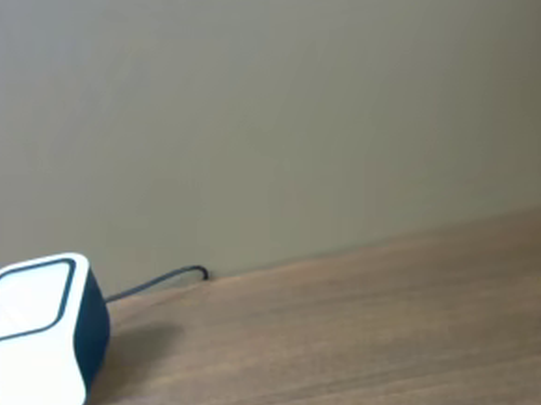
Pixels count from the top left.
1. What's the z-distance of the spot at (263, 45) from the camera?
Around 22.3 in.
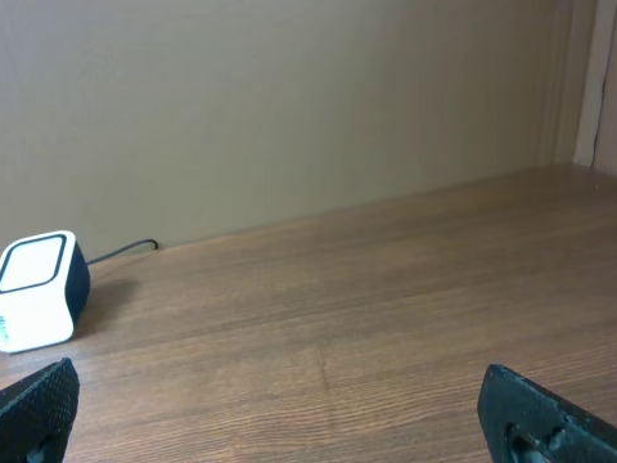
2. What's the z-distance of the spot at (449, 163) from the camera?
Around 25.4 in.
